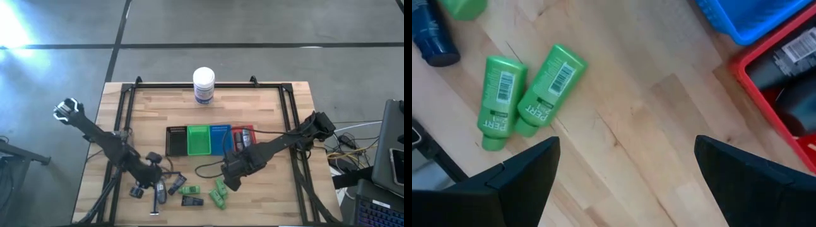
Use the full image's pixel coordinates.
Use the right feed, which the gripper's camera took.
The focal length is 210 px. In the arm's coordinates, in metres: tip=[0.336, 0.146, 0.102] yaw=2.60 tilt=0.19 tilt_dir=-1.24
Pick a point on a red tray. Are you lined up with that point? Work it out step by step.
Red tray: pixel (777, 82)
Where the gripper would land: (638, 105)
Offset right in the image ~ 0.120 m
Offset up in the image ~ 0.029 m
Image right, in the arm's axes = (cos(yaw), sin(yaw)) = (cos(2.60), sin(2.60)) = (-0.857, 0.516)
Image up, in the arm's axes = (-sin(yaw), cos(yaw)) = (-0.516, -0.857)
Move = offset right * image right + offset up * image up = 0.120 * (-0.857, 0.516) + 0.029 * (-0.516, -0.857) = (-0.118, 0.037) m
Target = tip + move = (0.336, 0.146) + (-0.118, 0.037) = (0.218, 0.183) m
Length of the move = sqrt((-0.118)**2 + 0.037**2) = 0.124 m
Lined up (within 0.02 m)? 0.124 >= 0.02, so no
